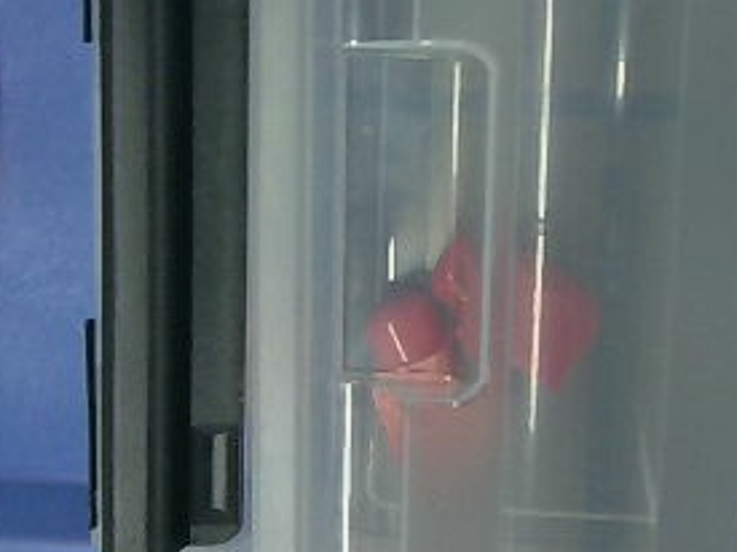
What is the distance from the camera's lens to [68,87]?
1.521 ft

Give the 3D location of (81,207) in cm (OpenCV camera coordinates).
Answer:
(-10.5, -2.6, 47.5)

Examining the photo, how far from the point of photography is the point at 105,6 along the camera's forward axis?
27.9cm

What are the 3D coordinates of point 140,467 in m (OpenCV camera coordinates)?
(-0.053, 0.044, 0.306)

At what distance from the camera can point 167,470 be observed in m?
0.309

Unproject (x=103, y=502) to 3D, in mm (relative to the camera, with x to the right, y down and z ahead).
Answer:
(-62, 53, 312)

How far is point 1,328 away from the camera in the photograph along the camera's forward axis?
0.491 meters

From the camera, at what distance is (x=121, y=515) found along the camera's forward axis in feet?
1.013

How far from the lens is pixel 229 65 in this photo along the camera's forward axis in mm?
288

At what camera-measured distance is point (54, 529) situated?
1.633 feet

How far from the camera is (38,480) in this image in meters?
0.507

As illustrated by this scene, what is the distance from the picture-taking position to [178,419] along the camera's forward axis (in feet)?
1.012
